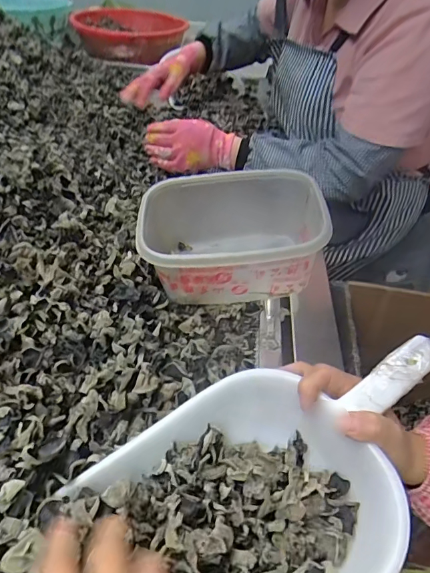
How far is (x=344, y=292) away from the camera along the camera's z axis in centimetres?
75.9

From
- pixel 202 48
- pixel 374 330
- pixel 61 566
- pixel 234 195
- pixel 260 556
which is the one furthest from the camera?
pixel 202 48

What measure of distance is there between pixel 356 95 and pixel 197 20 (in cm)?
78.4

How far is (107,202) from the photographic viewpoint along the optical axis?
0.578m

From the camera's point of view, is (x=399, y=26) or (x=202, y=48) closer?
(x=399, y=26)

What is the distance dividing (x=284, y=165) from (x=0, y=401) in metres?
0.558

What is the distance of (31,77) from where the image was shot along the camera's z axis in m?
0.855

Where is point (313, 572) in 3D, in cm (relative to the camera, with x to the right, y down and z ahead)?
(6.6, 19.3, 29.7)

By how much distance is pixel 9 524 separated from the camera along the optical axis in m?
0.299

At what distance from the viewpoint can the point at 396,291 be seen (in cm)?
78.3

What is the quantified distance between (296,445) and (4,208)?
0.339m

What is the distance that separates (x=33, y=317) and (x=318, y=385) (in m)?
0.250

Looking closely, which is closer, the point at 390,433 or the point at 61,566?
the point at 61,566

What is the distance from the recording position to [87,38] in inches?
49.23

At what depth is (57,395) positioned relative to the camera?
368 millimetres

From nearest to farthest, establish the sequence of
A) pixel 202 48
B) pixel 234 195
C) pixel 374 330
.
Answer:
1. pixel 234 195
2. pixel 374 330
3. pixel 202 48

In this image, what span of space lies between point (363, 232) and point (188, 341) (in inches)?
20.07

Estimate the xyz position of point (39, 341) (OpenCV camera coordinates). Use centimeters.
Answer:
(-15.2, 4.8, 38.1)

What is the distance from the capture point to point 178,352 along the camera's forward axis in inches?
17.96

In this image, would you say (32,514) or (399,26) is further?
(399,26)

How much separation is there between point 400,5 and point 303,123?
24.8cm

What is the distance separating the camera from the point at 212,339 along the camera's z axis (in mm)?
488

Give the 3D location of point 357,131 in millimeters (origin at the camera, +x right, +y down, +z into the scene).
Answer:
(210, -227, 649)
